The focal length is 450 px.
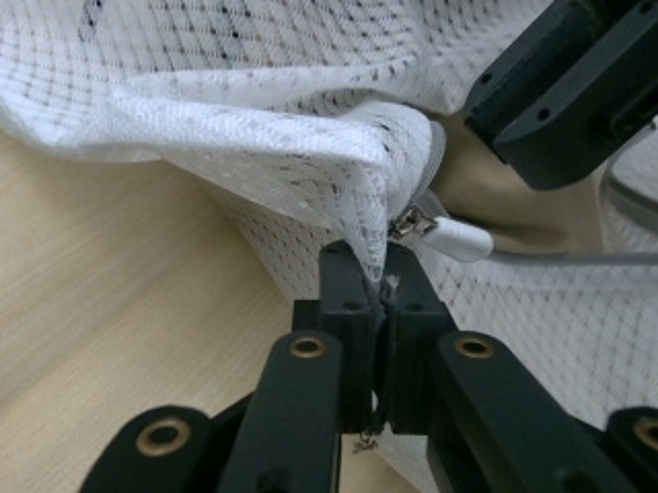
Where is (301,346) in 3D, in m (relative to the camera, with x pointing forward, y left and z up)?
(0.073, 0.004, -0.016)

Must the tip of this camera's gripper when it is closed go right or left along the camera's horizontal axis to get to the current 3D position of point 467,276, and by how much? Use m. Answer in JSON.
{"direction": "right", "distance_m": 0.047}

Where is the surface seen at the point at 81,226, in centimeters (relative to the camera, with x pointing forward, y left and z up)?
(18.4, 10.3, 0.8)

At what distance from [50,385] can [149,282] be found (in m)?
0.048

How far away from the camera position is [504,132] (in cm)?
10.9

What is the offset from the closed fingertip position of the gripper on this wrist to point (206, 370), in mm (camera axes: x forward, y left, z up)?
(43, 52, -36)

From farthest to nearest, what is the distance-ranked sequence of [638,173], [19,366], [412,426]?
1. [638,173]
2. [19,366]
3. [412,426]

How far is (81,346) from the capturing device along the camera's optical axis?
0.508 ft

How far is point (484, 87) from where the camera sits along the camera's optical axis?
121mm

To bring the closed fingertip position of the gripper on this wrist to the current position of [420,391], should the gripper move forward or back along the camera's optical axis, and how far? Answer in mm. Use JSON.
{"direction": "back", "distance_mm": 37}

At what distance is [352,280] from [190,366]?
0.094 meters

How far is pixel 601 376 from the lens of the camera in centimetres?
18.2

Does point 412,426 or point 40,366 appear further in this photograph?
point 40,366

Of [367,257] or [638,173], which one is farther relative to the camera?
[638,173]

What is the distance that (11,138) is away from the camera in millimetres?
207

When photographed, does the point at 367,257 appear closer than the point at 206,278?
Yes

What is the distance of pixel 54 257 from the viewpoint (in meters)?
0.174

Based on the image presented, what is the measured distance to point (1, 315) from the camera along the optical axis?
0.157m

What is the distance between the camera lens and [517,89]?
0.116 metres

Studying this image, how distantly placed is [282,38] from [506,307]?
5.38 inches

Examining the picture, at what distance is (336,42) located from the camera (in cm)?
15.5

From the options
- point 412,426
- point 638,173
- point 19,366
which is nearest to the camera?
point 412,426

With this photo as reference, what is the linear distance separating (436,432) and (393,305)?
0.073 feet

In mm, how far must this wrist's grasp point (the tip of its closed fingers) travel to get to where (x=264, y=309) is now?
73

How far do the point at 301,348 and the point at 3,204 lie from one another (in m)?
0.177

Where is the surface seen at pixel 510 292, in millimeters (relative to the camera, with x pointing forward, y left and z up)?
(186, -76, -19)
